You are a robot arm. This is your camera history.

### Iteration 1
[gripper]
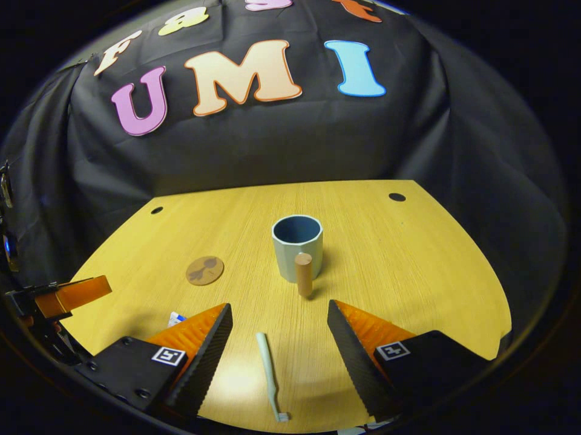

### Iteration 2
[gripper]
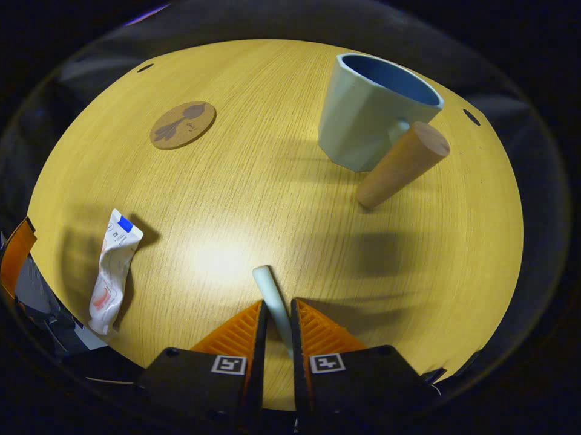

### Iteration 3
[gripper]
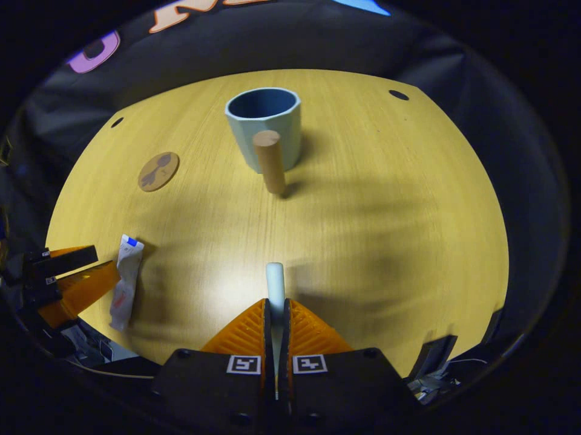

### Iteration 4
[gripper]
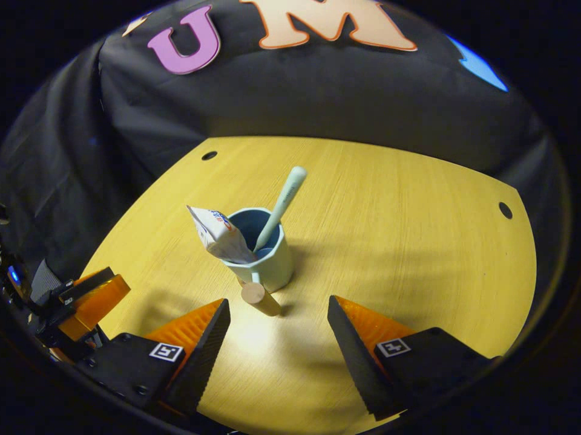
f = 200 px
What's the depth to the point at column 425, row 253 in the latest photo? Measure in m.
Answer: 0.275 m
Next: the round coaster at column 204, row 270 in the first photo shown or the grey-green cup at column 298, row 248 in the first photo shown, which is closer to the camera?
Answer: the grey-green cup
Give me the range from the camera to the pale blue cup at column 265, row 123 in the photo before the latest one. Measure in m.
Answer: 0.163 m
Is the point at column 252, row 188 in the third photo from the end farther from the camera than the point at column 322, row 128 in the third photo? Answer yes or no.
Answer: no
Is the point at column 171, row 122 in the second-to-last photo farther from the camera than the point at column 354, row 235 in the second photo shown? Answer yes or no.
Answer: yes
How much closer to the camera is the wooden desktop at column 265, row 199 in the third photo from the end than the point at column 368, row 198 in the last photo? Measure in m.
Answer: 0.218 m
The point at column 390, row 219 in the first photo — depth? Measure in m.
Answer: 0.460 m
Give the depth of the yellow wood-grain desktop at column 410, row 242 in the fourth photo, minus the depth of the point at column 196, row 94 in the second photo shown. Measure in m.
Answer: 0.098 m
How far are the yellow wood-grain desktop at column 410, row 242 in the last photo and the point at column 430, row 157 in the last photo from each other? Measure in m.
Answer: 0.346 m
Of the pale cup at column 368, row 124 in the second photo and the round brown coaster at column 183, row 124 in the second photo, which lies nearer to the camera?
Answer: the pale cup
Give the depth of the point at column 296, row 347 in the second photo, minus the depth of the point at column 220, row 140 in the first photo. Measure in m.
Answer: -0.537 m
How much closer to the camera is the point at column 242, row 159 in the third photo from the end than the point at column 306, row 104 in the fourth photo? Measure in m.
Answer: 0.251 m
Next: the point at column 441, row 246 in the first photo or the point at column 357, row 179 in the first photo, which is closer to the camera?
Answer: the point at column 441, row 246 in the first photo
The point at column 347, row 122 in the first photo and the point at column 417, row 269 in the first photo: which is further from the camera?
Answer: the point at column 347, row 122 in the first photo
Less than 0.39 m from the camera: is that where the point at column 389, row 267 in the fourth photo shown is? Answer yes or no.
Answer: yes
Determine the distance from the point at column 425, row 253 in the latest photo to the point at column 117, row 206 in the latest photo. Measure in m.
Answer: 1.059 m
